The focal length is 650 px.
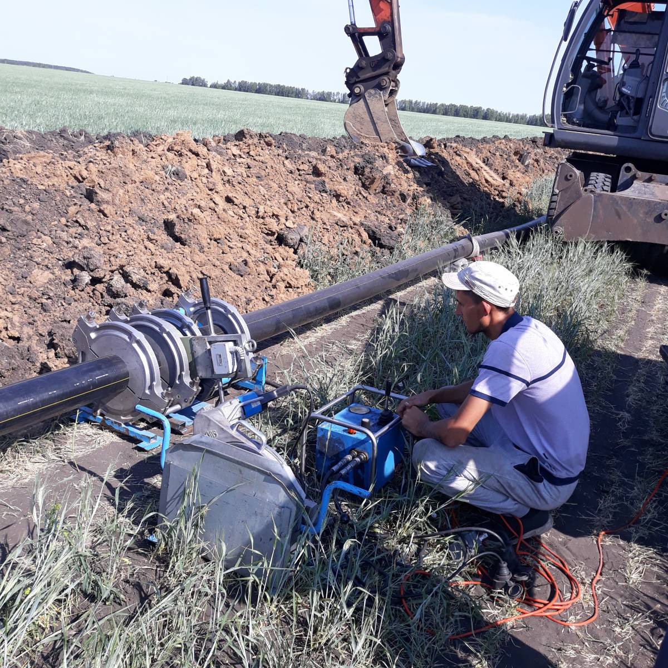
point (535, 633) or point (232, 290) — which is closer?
point (535, 633)

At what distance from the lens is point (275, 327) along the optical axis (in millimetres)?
4305

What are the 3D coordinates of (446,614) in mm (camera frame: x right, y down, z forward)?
(434, 1081, 2492)

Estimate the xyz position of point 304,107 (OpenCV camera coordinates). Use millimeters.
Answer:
(-1776, -13781, 39344)

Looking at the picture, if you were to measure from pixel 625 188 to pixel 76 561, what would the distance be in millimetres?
7718

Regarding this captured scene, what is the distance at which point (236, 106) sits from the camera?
31328 millimetres

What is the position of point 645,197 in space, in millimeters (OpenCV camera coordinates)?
(3536, -1551, 7352)

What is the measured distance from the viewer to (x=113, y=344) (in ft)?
11.0

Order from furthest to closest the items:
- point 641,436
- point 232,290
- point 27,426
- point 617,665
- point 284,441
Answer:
point 232,290
point 641,436
point 284,441
point 27,426
point 617,665

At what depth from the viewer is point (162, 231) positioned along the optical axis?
18.0ft

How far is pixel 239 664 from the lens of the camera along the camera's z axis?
7.16 ft

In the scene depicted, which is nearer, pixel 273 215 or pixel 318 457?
pixel 318 457

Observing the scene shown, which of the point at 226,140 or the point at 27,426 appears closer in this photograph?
the point at 27,426

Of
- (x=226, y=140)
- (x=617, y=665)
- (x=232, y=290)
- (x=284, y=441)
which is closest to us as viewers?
(x=617, y=665)

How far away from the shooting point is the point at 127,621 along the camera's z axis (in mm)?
2281

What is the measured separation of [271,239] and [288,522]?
439 centimetres

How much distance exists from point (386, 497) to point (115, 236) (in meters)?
3.22

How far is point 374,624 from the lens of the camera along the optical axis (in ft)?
7.82

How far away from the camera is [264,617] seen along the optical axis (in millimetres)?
2205

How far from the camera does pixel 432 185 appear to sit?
9.81 m

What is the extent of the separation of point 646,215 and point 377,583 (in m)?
6.25

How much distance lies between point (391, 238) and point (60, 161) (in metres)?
3.52

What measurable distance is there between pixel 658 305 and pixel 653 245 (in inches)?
60.9
